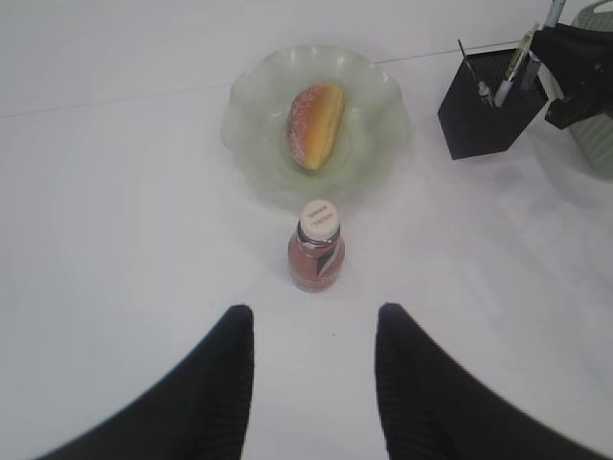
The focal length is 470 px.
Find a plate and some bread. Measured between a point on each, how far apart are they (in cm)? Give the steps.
Plate: at (374, 129), depth ≈ 58.4 cm
Bread: at (316, 114), depth ≈ 53.8 cm
Gap in the image plane ≈ 7.3 cm
Depth gap = 58.4 − 53.8 = 4.6 cm
Total distance = √(gap in the image plane² + depth gap²) = √(7.3² + 4.6²) = 8.6 cm
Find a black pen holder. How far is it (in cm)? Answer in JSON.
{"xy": [477, 128], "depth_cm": 52.1}
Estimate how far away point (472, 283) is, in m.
0.53
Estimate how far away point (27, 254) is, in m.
0.54
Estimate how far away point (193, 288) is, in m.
0.52
